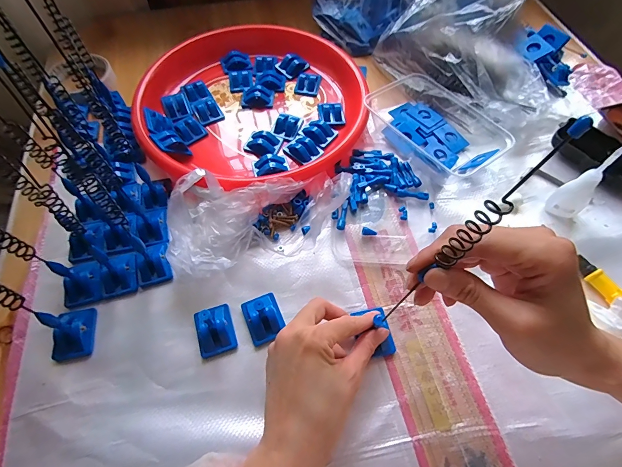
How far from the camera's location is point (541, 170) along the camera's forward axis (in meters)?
0.433

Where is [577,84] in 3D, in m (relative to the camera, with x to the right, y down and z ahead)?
(0.397, -0.221, 0.513)

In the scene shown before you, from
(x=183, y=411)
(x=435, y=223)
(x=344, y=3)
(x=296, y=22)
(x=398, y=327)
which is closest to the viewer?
(x=183, y=411)

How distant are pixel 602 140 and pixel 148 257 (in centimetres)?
55.2

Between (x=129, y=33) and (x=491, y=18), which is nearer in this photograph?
(x=491, y=18)

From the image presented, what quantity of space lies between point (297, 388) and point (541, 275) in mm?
173

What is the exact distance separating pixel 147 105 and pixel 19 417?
1.188 ft

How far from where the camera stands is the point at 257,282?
0.358m

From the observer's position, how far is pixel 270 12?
0.609 metres

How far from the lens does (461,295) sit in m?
0.211

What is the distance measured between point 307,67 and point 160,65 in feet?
0.690

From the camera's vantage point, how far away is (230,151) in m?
0.457

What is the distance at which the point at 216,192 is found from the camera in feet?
1.221

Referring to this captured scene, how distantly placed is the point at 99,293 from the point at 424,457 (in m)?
0.333

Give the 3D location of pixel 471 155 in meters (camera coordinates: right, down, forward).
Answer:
(0.211, -0.103, 0.454)

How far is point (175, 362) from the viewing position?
31.7cm

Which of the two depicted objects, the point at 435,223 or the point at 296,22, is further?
the point at 296,22

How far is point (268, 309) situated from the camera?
0.325m

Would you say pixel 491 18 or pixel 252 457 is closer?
pixel 252 457

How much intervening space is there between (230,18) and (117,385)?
0.584 metres

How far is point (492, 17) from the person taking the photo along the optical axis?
1.342 ft

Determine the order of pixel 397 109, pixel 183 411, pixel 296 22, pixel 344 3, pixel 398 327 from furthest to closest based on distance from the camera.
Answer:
pixel 296 22 → pixel 344 3 → pixel 397 109 → pixel 398 327 → pixel 183 411

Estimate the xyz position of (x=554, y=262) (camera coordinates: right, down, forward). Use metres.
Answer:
(0.133, 0.016, 0.189)
